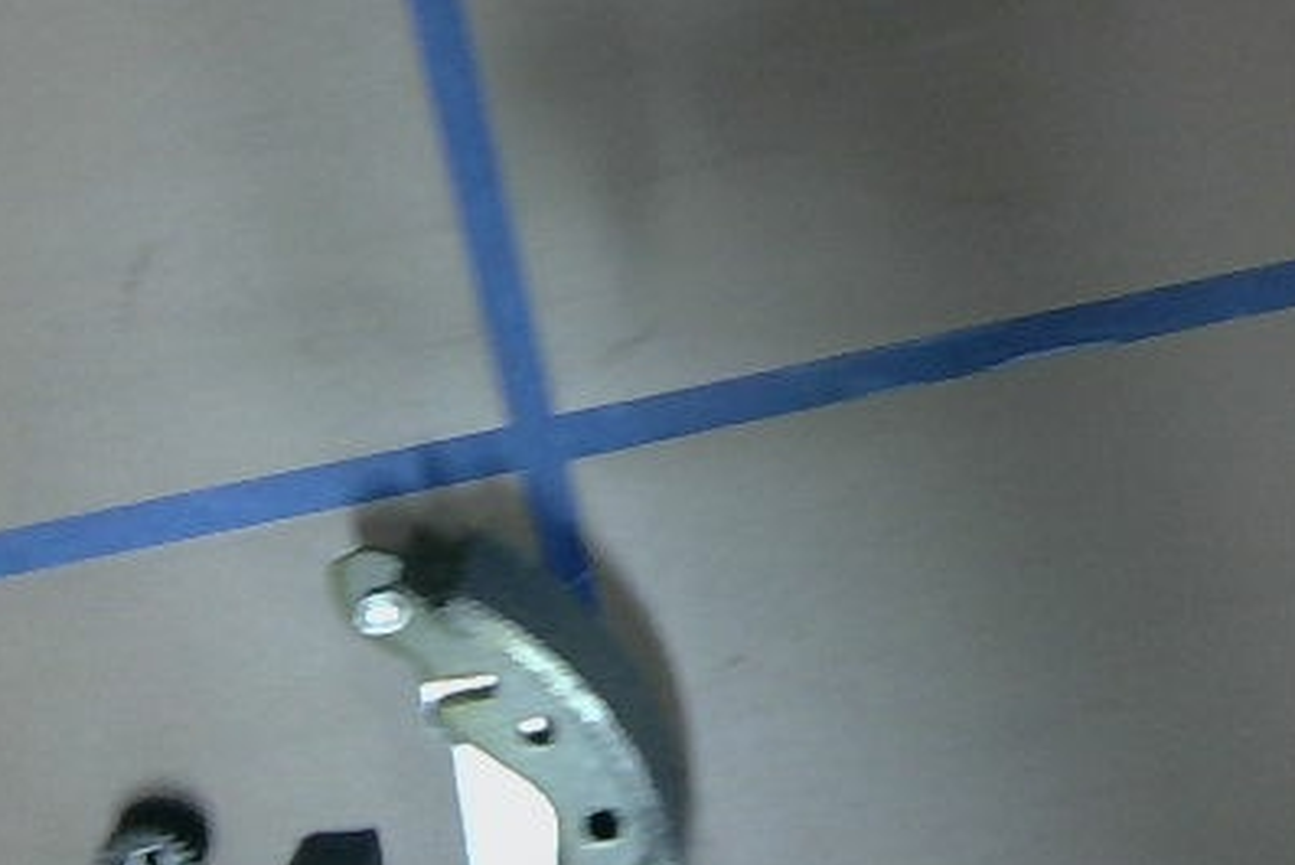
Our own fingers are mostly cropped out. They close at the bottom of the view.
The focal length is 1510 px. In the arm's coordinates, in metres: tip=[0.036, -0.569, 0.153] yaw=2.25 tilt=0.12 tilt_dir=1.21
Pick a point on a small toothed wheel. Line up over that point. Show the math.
Small toothed wheel: at (148, 863)
Where the gripper would land: (736, 426)
Gap right in the image ≈ -0.129 m
Gap up in the image ≈ -0.093 m
Image right, in the arm's axes = (cos(yaw), sin(yaw)) = (cos(2.25), sin(2.25)) = (-0.628, 0.778)
Image up, in the arm's axes = (-sin(yaw), cos(yaw)) = (-0.778, -0.628)
Move = gap right × image right + gap up × image up = -0.129 × (-0.628, 0.778) + (-0.093) × (-0.778, -0.628) = (0.153, -0.042) m
Target = tip + move = (0.036, -0.569) + (0.153, -0.042) = (0.189, -0.611) m
Distance to move = √(0.153² + (-0.042)²) = 0.159 m
Lined up before moving (within 0.02 m)? 0.159 ≥ 0.02, so no
